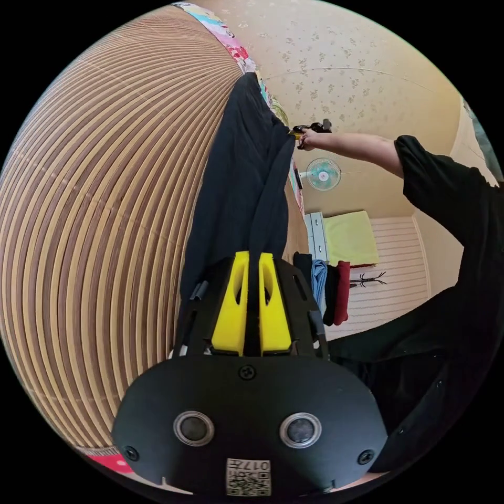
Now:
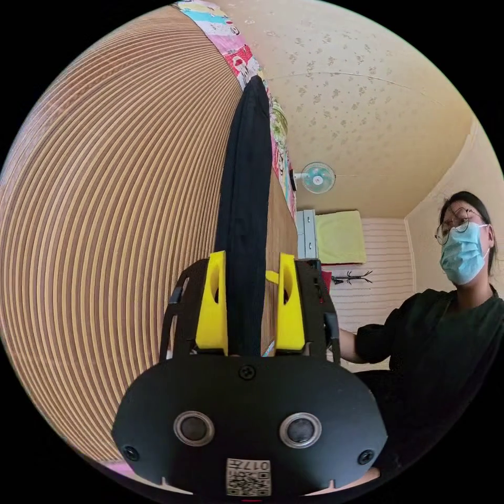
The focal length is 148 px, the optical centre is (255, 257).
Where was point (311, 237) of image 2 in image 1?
[320, 240]
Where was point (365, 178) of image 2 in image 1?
[369, 174]
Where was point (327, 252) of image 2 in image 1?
[338, 255]
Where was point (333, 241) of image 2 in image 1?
[343, 243]
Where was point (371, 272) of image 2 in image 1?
[385, 273]
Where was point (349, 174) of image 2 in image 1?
[354, 170]
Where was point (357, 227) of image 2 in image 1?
[366, 227]
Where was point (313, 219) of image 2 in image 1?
[321, 222]
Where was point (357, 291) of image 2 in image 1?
[372, 294]
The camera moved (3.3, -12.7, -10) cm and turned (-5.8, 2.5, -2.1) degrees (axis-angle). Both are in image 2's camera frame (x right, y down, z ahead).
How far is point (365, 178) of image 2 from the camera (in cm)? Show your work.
Match in image 1: (369, 174)
Lens distortion: too large to triangulate
Estimated depth ≈ 140.9 cm
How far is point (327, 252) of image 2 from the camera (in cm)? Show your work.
Match in image 1: (338, 255)
Lens distortion: too large to triangulate
Estimated depth ≈ 231.3 cm
